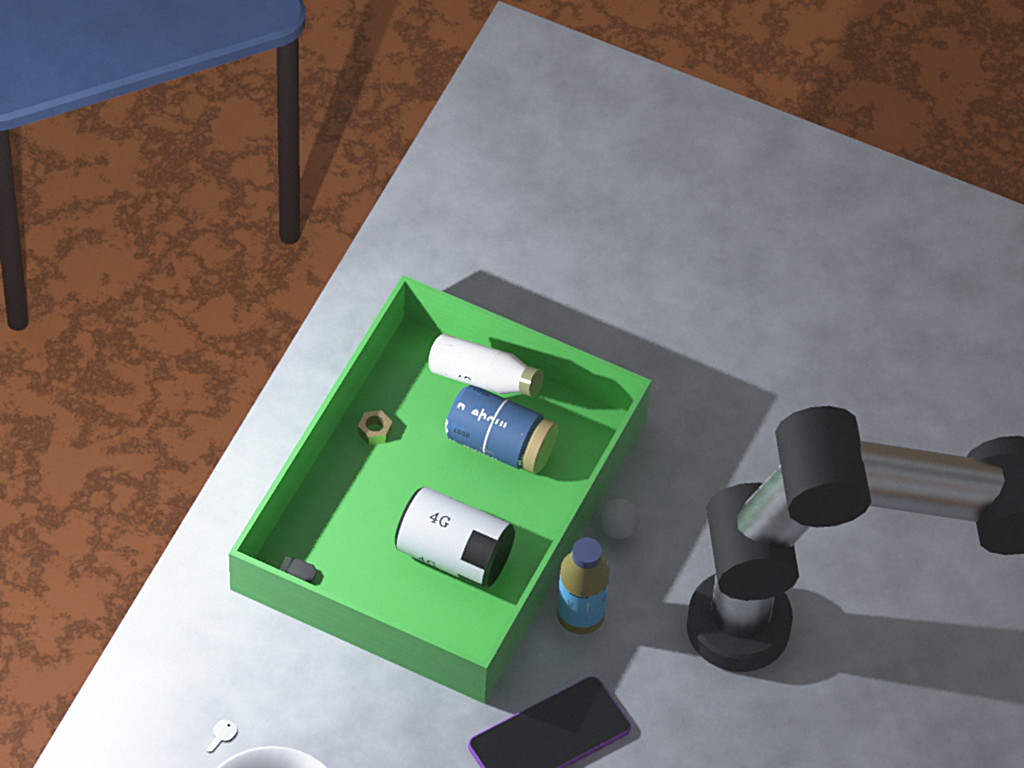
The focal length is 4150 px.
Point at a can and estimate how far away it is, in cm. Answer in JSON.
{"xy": [454, 537], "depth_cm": 434.2}
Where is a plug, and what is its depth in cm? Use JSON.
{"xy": [299, 569], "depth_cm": 437.9}
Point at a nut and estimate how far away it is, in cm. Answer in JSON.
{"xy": [372, 435], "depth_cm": 447.1}
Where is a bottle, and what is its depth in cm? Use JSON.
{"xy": [583, 588], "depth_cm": 429.1}
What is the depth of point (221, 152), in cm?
557.8
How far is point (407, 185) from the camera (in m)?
4.682
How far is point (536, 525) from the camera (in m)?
4.436
